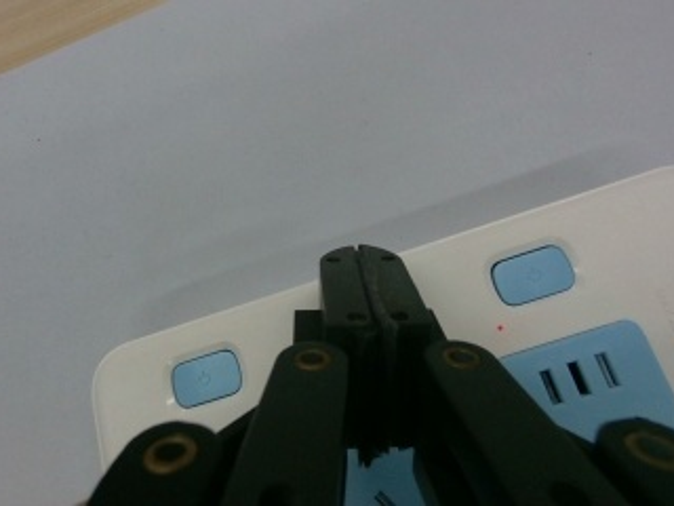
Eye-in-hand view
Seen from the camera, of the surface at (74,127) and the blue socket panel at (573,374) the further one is the surface at (74,127).
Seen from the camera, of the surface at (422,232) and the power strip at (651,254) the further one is the surface at (422,232).
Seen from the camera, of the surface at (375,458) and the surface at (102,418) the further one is the surface at (102,418).
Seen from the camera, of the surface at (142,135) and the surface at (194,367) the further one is the surface at (142,135).
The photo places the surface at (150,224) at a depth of 6.2 inches.
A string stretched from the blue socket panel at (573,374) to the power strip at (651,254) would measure 1.3 inches.
